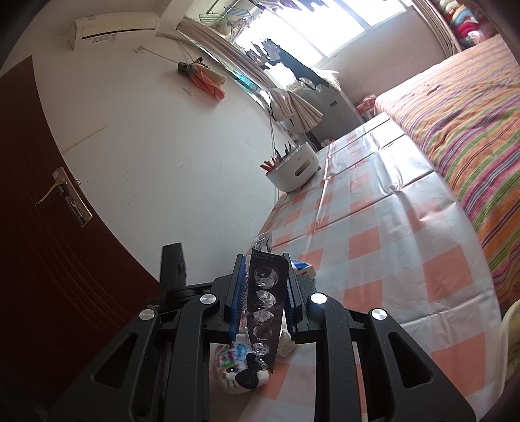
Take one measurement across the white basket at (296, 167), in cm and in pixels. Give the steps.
Real size ≈ 20.3 cm
Edge pixels: (276, 187), (314, 152)
Size in pixels = √((314 - 276)² + (187 - 152)²) = 52 px
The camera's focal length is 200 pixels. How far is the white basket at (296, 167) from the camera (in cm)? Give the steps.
Distance from the camera = focal length · real size / size in pixels = 200 · 20.3 / 52 = 78.1 cm
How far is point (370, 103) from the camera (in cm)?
172.0
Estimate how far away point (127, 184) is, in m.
0.636
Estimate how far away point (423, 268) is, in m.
0.169
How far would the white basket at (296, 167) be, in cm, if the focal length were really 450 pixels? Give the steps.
Distance from the camera = focal length · real size / size in pixels = 450 · 20.3 / 52 = 175.7 cm
